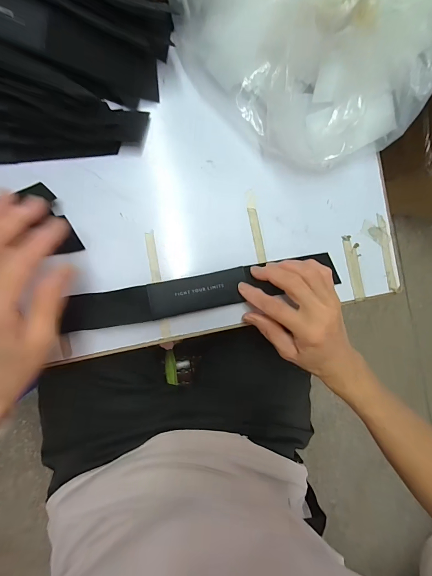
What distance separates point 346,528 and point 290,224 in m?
1.205

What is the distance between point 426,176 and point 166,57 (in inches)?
29.36

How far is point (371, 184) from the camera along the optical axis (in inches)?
13.90

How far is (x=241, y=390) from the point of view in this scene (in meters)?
0.391

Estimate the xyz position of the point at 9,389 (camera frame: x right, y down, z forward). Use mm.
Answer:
(-147, 72, 217)

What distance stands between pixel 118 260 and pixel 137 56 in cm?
20.6

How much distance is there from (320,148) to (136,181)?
0.668 feet

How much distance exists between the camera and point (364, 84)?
0.297 meters

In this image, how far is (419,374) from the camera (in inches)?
46.22

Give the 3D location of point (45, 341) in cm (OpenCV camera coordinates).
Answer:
(-12.5, 3.9, 22.4)

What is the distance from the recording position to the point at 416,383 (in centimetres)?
116.3

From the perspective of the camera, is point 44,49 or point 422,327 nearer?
point 44,49

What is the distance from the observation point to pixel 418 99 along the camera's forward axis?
311 mm

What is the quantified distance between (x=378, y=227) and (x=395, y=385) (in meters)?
1.024

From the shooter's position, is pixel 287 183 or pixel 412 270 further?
pixel 412 270

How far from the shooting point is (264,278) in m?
0.315

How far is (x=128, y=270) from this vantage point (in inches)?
12.69

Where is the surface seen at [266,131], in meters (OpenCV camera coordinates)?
(0.056, -0.174, 0.338)

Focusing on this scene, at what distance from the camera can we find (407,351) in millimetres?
1164

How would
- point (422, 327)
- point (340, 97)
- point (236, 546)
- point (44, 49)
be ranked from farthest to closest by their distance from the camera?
point (422, 327) → point (340, 97) → point (44, 49) → point (236, 546)

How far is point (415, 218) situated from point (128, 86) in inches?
44.51

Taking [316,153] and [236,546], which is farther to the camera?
[316,153]

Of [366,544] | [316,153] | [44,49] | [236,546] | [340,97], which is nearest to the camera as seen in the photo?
[236,546]
